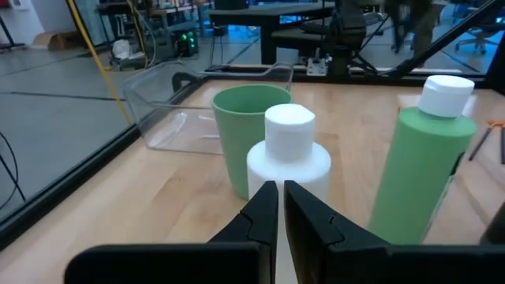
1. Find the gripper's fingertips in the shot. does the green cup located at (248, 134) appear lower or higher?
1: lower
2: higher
2
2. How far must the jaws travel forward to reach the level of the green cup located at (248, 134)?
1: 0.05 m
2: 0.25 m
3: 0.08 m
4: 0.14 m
4
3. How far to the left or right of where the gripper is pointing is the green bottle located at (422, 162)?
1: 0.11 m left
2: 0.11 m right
2
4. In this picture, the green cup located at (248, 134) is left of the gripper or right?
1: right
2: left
2
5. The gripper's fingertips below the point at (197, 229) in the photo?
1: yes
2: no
2
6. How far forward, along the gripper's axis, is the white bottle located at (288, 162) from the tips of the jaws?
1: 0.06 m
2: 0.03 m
2
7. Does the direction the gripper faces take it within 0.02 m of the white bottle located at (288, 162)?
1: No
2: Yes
2
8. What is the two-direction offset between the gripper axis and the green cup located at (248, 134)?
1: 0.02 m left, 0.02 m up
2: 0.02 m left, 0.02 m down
2
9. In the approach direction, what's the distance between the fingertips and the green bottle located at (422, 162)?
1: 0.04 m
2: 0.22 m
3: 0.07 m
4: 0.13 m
3
